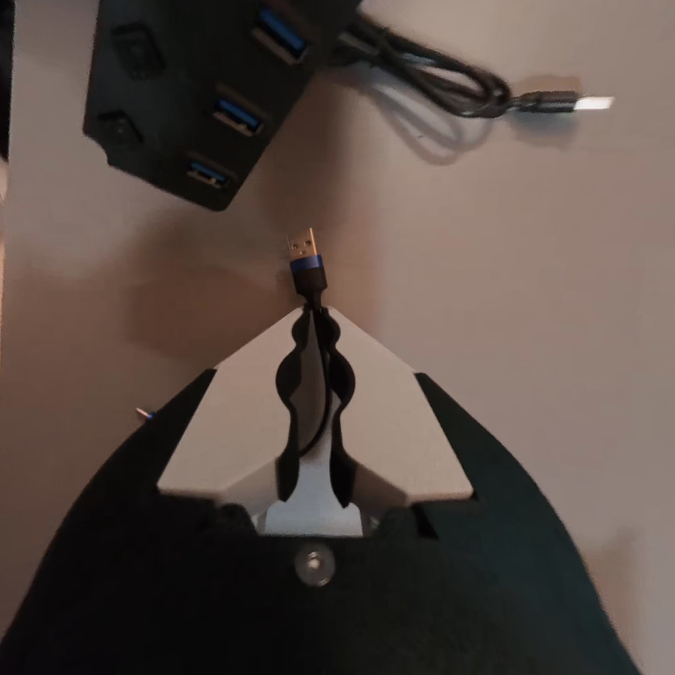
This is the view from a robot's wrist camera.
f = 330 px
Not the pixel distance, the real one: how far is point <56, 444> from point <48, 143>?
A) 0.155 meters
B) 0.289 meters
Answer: A
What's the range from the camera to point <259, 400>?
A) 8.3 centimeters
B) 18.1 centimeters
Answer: A
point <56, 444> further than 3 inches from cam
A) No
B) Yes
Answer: B
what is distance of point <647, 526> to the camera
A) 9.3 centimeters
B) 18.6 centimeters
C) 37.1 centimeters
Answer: B
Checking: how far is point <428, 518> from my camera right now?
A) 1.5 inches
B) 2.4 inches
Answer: B
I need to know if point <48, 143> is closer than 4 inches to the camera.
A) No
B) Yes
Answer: A
